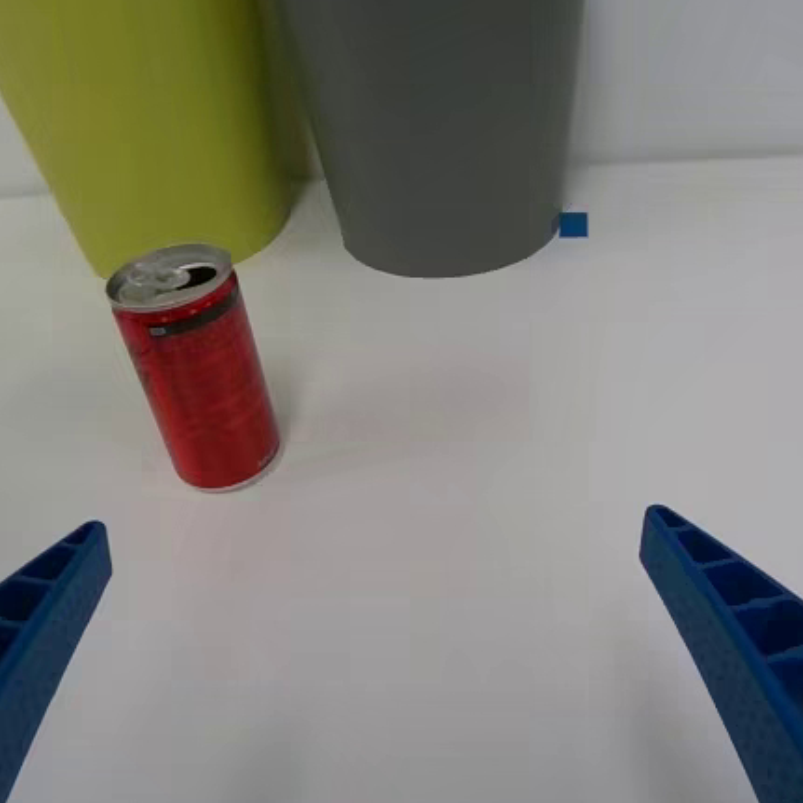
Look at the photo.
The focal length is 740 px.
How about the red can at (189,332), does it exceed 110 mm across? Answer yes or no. no
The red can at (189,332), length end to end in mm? approx. 110 mm
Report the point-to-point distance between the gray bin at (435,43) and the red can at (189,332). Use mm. approx. 204 mm
